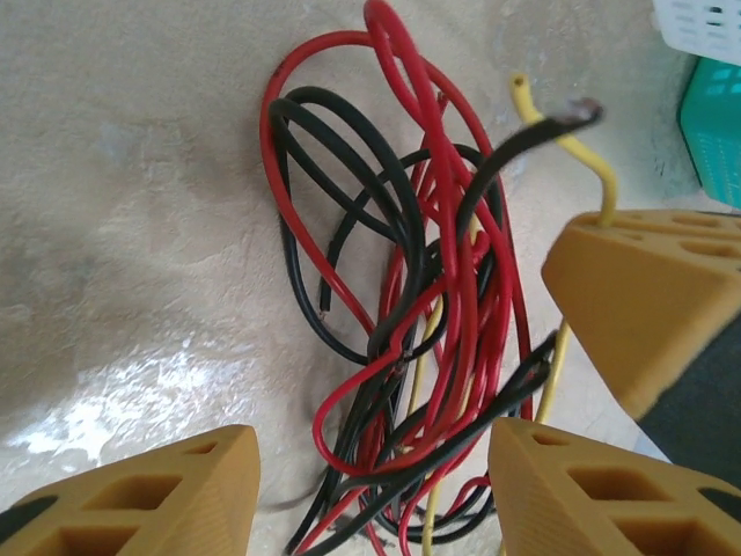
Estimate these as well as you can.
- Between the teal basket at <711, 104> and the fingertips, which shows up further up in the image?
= the teal basket at <711, 104>
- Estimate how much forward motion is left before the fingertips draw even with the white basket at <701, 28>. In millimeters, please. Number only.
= 183
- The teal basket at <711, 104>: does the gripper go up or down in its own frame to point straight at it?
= up
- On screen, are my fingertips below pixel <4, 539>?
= no
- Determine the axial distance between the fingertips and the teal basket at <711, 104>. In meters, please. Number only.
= 0.255
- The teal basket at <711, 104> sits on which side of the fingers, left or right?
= right
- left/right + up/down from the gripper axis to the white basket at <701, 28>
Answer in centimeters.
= right by 16.2 and up by 8.4
